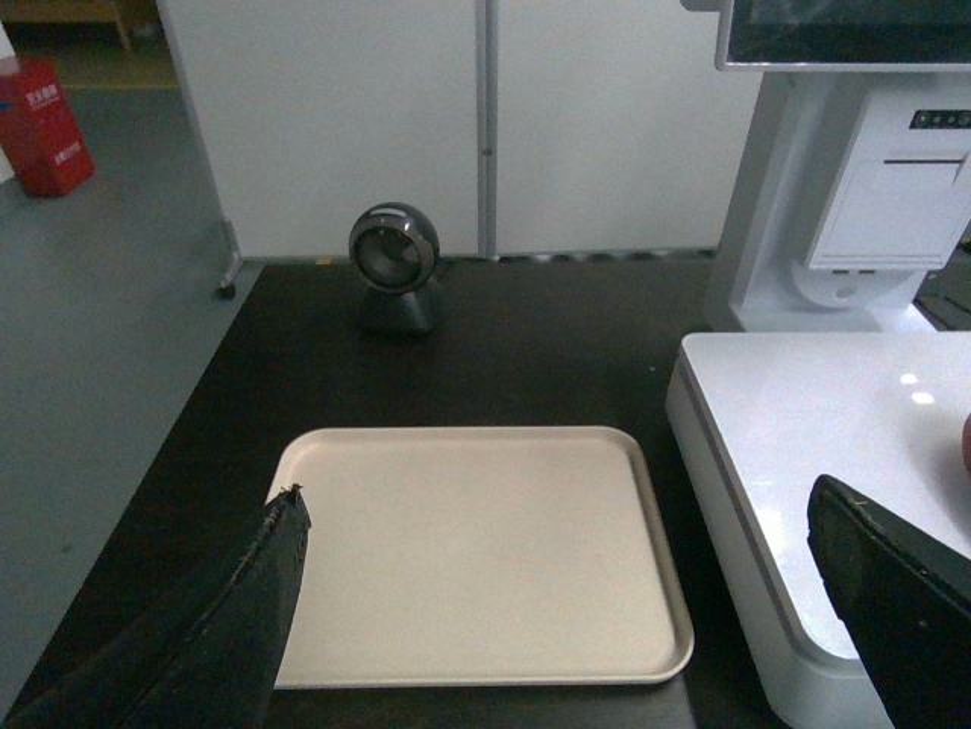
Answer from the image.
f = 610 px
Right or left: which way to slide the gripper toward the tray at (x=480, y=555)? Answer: Left.
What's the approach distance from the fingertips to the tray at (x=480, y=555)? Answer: Approximately 24.4 cm.
